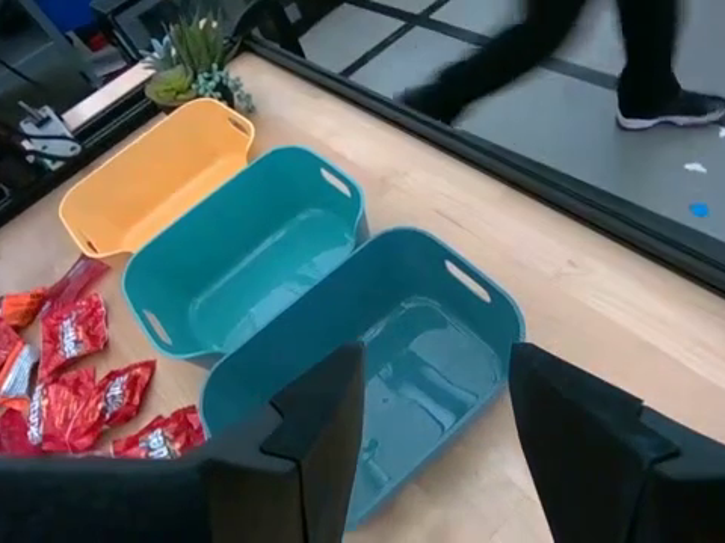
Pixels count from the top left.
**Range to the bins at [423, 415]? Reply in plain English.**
From the viewpoint of this photo, the bins at [423, 415] is 0.359 metres away.

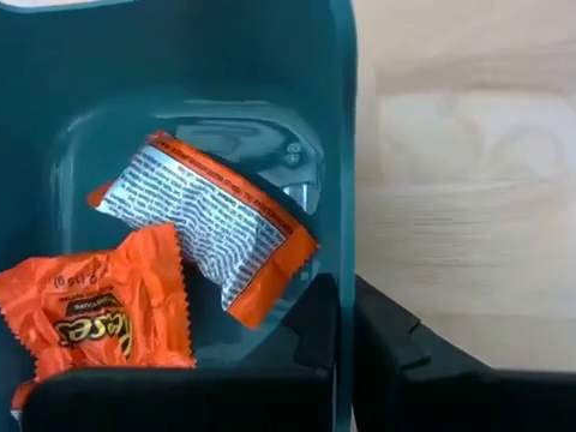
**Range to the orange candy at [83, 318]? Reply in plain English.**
From the viewpoint of this photo, the orange candy at [83, 318] is 0.140 metres away.

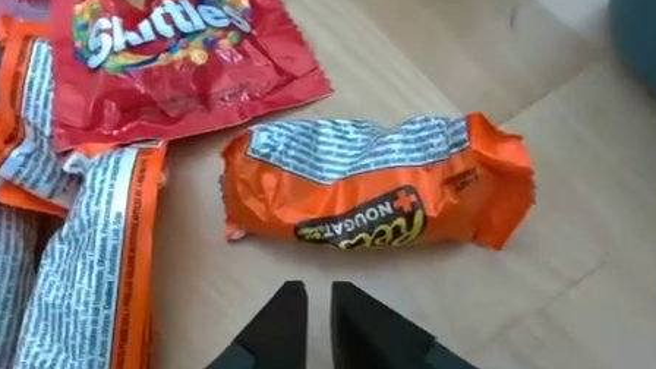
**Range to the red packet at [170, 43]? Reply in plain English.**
From the viewpoint of this photo, the red packet at [170, 43] is 0.139 metres away.

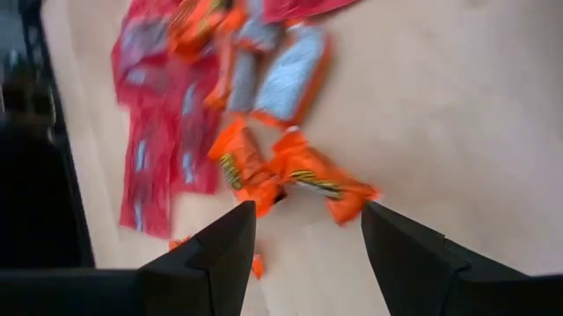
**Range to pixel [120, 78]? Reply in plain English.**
From the viewpoint of this photo, pixel [120, 78] is 0.270 metres away.

